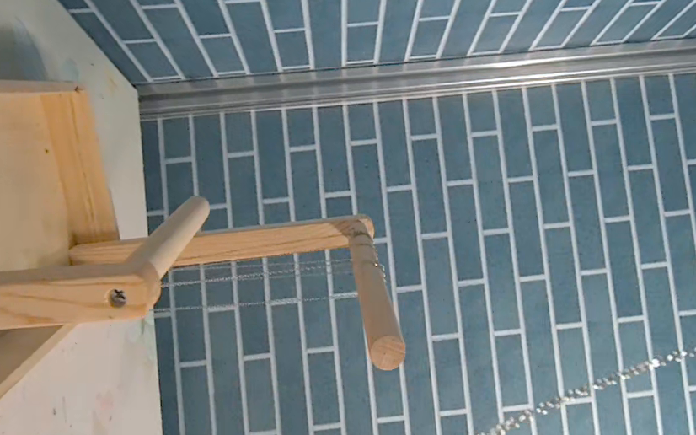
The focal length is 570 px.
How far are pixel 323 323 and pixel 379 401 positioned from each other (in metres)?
0.118

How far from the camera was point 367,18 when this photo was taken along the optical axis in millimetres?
638

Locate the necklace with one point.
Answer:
(575, 391)

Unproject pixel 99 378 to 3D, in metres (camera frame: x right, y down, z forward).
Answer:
(-0.220, 0.136, 0.503)

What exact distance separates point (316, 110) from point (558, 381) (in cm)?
45.7

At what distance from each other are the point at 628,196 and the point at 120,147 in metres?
0.626

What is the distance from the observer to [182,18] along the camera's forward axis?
609 mm

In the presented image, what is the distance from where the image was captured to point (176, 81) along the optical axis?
74.0cm

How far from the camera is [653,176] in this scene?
74.4cm

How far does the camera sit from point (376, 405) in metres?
0.705

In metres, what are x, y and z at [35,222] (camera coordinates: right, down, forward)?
(-0.226, 0.006, 0.424)

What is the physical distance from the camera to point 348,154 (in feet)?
2.472

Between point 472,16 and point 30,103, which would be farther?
point 472,16

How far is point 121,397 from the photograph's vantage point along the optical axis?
1.788 ft

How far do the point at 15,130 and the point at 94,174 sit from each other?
0.068 meters

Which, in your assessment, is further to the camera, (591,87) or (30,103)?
(591,87)

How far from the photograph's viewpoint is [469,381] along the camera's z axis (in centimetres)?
70.8

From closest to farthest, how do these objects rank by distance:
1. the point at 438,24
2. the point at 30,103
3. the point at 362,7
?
the point at 30,103 → the point at 362,7 → the point at 438,24
